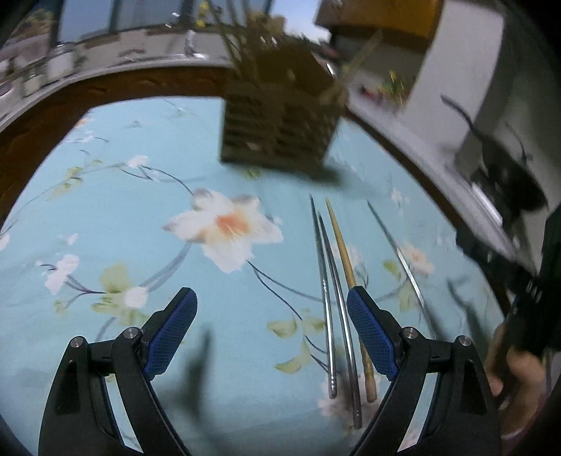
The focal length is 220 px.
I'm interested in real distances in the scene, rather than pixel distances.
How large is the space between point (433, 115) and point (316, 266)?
0.89 meters

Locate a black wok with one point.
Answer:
[508, 179]

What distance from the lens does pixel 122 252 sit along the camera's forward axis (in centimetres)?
16.1

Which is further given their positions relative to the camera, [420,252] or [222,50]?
[222,50]

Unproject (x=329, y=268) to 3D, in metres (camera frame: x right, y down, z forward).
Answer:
(0.058, 0.037, 0.204)

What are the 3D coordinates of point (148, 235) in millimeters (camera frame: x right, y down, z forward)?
(-114, 5, 180)

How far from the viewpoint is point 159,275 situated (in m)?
0.16

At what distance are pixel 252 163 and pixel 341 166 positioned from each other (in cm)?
16.7

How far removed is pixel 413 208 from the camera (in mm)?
331

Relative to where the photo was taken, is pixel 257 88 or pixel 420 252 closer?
pixel 257 88

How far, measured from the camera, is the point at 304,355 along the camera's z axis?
0.14 metres

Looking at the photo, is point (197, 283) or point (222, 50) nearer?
point (197, 283)

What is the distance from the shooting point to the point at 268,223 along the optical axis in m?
0.23

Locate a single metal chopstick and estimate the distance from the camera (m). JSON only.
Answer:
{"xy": [399, 253], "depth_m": 0.242}

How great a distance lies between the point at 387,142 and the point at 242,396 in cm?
67.2

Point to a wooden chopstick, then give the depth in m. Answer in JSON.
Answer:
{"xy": [345, 260], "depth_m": 0.215}

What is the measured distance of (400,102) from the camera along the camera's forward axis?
77.3 cm

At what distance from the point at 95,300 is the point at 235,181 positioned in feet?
0.67

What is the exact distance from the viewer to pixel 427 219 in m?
0.32

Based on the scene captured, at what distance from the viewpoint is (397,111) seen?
807 millimetres
